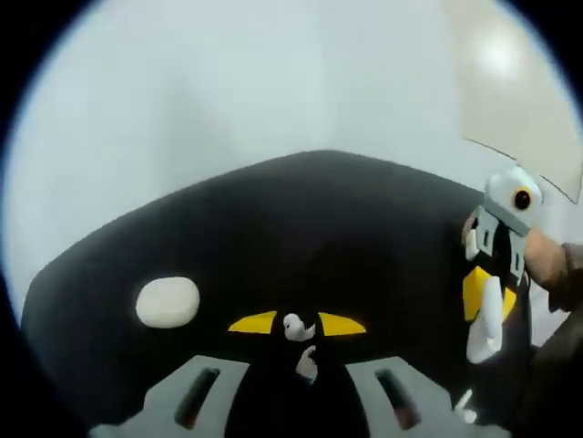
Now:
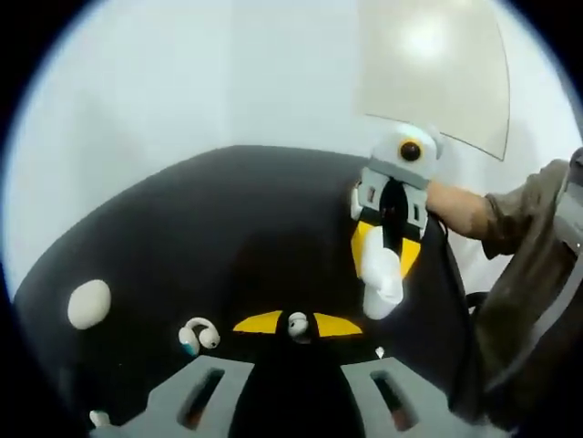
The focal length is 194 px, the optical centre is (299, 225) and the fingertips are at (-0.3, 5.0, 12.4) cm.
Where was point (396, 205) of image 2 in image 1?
[501, 251]
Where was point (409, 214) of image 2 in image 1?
[512, 263]
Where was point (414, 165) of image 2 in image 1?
[523, 214]
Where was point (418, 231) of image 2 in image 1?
[516, 281]
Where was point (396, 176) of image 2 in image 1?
[506, 221]
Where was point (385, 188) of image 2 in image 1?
[496, 232]
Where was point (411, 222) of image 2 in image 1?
[512, 271]
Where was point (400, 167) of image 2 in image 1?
[511, 213]
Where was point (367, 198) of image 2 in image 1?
[483, 241]
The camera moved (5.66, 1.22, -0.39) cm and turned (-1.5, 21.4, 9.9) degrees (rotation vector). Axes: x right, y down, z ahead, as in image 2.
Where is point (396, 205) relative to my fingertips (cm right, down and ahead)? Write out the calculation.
Match in image 1: (501, 251)
Lens distortion: too large to triangulate
Depth ≈ 20.8 cm
Right of the camera ≈ 11.5 cm
Down from the camera ≈ -2.3 cm
Offset = (right, down, depth) − fingertips = (11.5, -2.3, 20.8) − (-0.3, 5.0, 12.4) = (11.8, -7.3, 8.4) cm
Is that point where the fingertips would close? no
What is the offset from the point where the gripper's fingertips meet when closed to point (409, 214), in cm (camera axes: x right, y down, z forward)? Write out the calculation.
Match in image 1: (512, 263)
Lens distortion: too large to triangulate
Depth ≈ 17.7 cm
Right of the camera ≈ 11.3 cm
Down from the camera ≈ -1.0 cm
Offset = (right, down, depth) − fingertips = (11.3, -1.0, 17.7) − (-0.3, 5.0, 12.4) = (11.6, -6.0, 5.3) cm
Is that point where the fingertips would close? no
